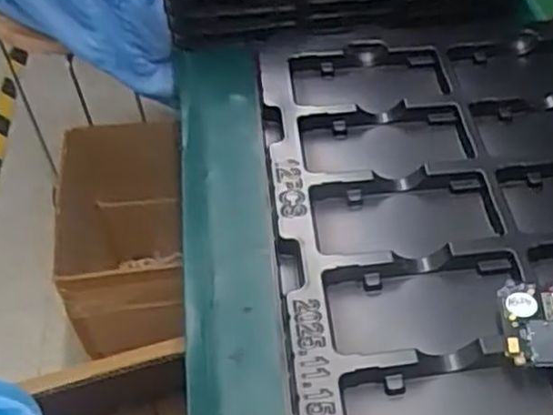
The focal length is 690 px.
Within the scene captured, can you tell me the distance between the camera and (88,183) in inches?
51.77

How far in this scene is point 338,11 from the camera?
676mm

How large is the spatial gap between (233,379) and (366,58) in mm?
349

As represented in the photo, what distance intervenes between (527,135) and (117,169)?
2.891ft

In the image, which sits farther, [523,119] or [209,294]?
[523,119]

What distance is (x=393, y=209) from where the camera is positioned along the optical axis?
522mm

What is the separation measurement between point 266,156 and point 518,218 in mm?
207

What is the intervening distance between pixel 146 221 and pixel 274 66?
754mm

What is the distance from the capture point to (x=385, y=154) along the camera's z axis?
0.583m

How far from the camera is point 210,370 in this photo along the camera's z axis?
0.434 m

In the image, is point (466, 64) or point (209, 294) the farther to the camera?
point (466, 64)

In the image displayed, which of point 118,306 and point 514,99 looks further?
point 118,306

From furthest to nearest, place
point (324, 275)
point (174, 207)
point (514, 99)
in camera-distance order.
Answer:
point (174, 207), point (514, 99), point (324, 275)

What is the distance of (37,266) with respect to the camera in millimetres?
1802

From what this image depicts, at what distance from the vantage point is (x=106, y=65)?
1205 mm

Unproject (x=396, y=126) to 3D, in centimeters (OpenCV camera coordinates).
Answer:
(10.1, -6.6, 58.3)

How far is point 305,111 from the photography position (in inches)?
23.01

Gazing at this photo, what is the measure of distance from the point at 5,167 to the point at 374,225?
1.367 metres

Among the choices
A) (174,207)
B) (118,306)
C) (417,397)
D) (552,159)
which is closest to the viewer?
(417,397)

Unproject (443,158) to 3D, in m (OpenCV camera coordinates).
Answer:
(0.141, -0.041, 0.577)

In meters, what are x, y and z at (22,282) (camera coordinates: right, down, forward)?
(-0.605, 0.195, 1.808)

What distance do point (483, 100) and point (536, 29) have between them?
120 mm

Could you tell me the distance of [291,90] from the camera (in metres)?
0.612
